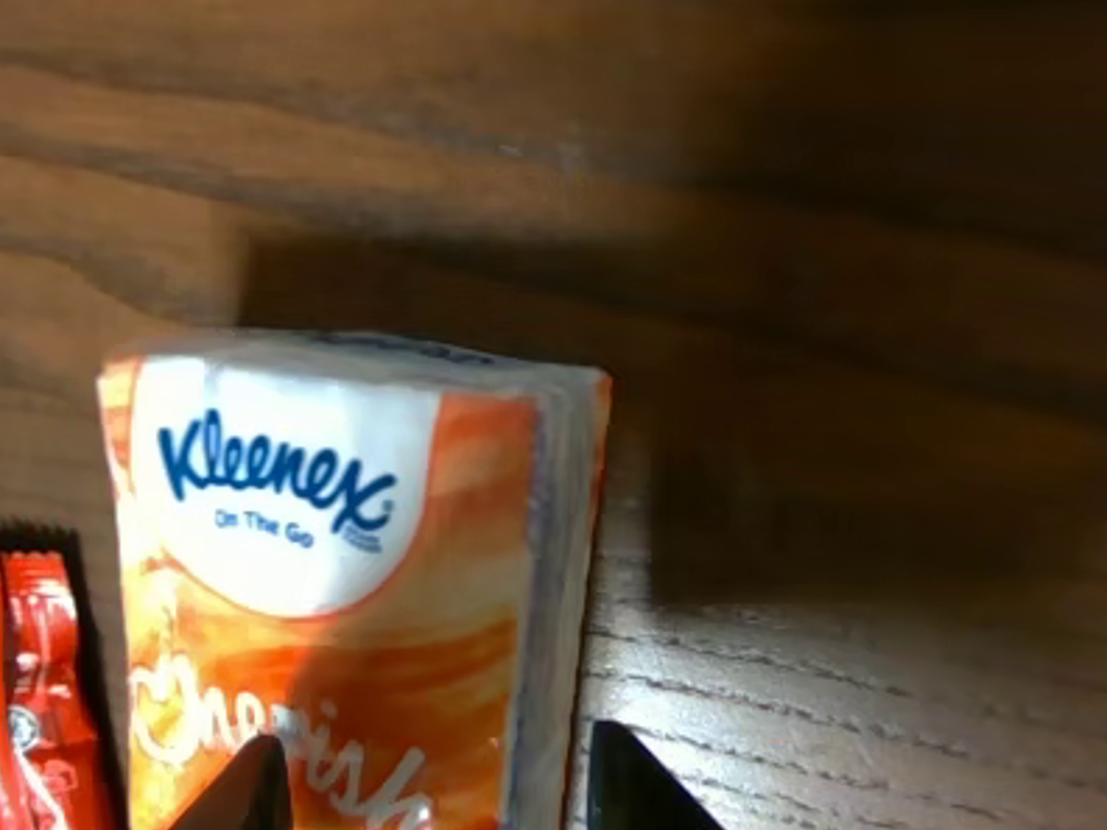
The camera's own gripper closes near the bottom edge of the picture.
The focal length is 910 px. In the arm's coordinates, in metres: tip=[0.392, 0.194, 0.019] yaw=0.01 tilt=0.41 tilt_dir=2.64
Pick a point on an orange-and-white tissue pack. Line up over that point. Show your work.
Orange-and-white tissue pack: pixel (356, 470)
Going straight down, the gripper lands at: (417, 809)
Gap right in the picture ≈ -0.006 m
Gap up in the picture ≈ 0.037 m
Picture right, in the arm's axes = (cos(yaw), sin(yaw)) = (cos(0.01), sin(0.01)) = (1.000, 0.010)
Picture up, in the arm's axes = (-sin(yaw), cos(yaw)) = (-0.010, 1.000)
Move = gap right · picture right + gap up · picture up = -0.006 · (1.000, 0.010) + 0.037 · (-0.010, 1.000) = (-0.006, 0.037) m
New position = tip + move = (0.392, 0.194) + (-0.006, 0.037) = (0.386, 0.231) m
Length of the move = √((-0.006)² + 0.037²) = 0.037 m
Lined up already (within 0.02 m)? 0.037 ≥ 0.02, so no
